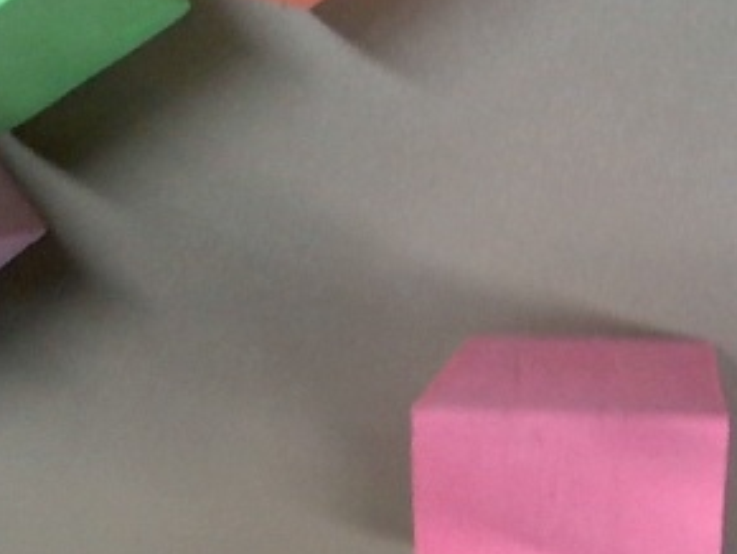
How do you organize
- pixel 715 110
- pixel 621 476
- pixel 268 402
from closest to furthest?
pixel 621 476 < pixel 715 110 < pixel 268 402

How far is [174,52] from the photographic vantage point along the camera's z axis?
0.249 metres

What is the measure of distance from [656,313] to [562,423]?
61mm

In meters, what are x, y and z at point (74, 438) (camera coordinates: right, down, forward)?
(-0.076, 0.043, 0.276)

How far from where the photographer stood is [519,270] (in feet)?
0.772

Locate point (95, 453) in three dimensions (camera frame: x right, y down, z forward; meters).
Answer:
(-0.071, 0.047, 0.275)

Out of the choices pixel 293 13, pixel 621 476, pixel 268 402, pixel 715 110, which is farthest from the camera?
pixel 268 402

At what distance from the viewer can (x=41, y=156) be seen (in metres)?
0.263

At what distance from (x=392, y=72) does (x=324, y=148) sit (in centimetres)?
2.5

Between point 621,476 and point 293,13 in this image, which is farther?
point 293,13

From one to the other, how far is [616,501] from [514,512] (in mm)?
20

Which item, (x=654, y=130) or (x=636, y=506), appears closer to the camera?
(x=636, y=506)

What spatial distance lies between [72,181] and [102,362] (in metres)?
0.047

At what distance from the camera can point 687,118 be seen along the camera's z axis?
8.59 inches

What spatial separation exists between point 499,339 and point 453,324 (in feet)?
0.040

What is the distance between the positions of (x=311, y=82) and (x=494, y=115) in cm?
4.4

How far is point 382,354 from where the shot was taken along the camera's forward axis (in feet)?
0.815

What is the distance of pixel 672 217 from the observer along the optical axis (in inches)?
8.79

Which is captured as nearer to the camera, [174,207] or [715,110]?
[715,110]

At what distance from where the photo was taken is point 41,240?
268 mm

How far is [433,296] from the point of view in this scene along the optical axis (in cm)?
24.2

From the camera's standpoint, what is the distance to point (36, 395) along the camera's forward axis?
0.276m

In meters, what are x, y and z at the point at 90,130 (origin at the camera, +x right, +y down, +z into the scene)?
(-0.067, -0.036, 0.258)
